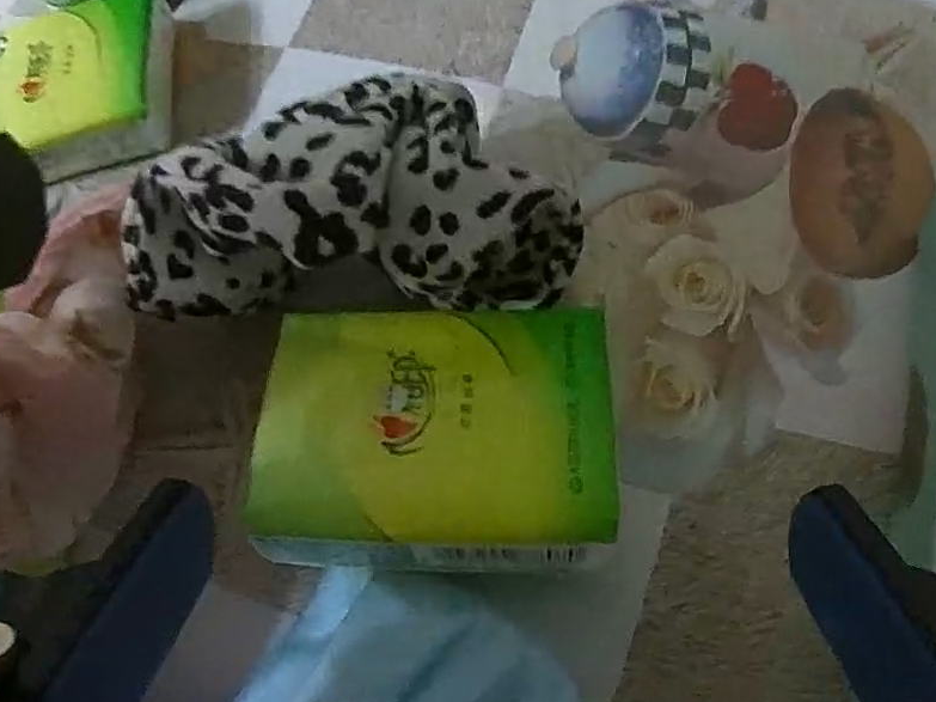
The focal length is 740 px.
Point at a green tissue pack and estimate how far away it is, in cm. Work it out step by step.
Location: (411, 439)
Endpoints: (253, 444), (613, 438)
Span in the image = √((613 - 253)² + (444 - 438)²) = 360 px
Real span ≈ 6.2 cm
Depth = focal length · real span / span in the image = 740 · 6.2 / 360 = 12.7 cm
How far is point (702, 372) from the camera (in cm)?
15.2
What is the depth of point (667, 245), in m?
0.162
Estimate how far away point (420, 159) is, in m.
0.119
